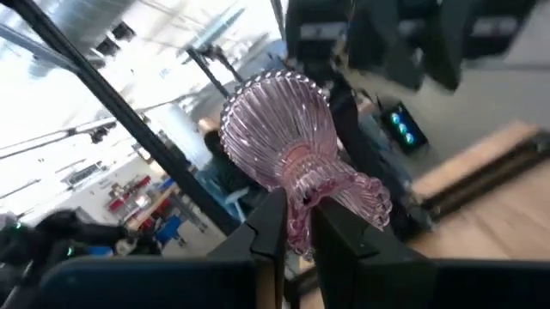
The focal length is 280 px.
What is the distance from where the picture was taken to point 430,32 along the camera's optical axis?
216 mm

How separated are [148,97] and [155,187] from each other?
4.987 feet

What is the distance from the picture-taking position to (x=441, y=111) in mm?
2908

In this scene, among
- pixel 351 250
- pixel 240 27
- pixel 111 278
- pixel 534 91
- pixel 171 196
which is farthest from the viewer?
pixel 171 196

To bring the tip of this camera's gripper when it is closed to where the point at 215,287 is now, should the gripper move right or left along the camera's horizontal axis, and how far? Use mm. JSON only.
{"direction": "left", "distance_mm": 18}

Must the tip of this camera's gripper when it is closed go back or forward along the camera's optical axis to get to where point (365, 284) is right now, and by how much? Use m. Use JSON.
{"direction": "back", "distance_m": 0.052}

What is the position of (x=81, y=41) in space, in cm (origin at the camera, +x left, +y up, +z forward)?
(179.6, 104.1, 258.2)

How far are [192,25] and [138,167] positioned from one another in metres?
2.50

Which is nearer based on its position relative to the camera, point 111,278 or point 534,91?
point 111,278

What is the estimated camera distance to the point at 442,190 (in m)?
0.71

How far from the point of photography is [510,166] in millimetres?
628

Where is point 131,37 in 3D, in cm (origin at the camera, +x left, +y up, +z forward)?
(181.7, 148.6, 355.4)

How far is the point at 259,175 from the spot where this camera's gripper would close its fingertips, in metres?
0.04

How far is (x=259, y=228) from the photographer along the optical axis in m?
0.07

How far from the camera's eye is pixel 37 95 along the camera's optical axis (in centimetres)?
272.0

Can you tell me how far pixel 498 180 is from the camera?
631mm

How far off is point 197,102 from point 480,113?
394.5 cm

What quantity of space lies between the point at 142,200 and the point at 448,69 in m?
5.02

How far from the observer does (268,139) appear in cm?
13.8

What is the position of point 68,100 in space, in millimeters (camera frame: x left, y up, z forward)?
(2378, 606, 3206)

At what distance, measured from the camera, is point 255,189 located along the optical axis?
241.5cm

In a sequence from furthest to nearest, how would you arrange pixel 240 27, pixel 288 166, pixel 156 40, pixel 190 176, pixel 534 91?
pixel 240 27, pixel 156 40, pixel 534 91, pixel 190 176, pixel 288 166

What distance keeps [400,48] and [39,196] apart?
5.14 meters

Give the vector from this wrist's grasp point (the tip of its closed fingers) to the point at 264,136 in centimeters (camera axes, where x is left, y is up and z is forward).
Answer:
(1.5, 2.7, 3.0)

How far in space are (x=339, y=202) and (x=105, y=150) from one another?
518.9 centimetres

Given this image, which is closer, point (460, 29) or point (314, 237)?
point (314, 237)
